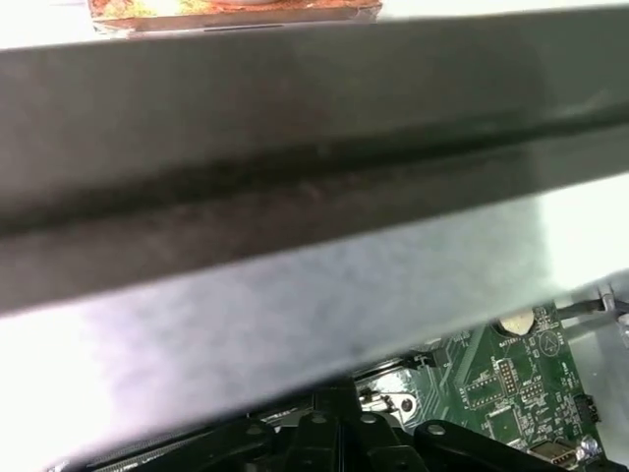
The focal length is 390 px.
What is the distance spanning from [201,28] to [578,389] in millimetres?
270

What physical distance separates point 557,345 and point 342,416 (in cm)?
14.6

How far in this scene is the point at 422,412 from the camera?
17.3cm

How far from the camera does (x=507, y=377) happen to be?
0.187 m

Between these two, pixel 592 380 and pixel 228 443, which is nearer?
pixel 228 443

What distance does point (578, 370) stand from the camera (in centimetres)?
21.3

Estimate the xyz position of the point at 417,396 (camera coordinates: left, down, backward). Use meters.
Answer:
(-0.047, 0.070, -0.174)

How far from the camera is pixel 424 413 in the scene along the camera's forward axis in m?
0.173

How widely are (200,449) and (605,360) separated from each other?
0.762 ft

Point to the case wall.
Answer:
[296, 147]

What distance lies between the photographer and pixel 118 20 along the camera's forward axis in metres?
0.189

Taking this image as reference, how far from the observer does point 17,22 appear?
0.603 feet

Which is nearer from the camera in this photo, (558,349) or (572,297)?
(558,349)

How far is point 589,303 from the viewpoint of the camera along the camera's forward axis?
22.6 centimetres

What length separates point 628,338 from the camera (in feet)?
0.733

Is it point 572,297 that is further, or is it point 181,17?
point 572,297

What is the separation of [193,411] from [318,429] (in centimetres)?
3.2

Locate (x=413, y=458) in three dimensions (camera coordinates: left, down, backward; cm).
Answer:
(-2.2, 4.7, -8.4)
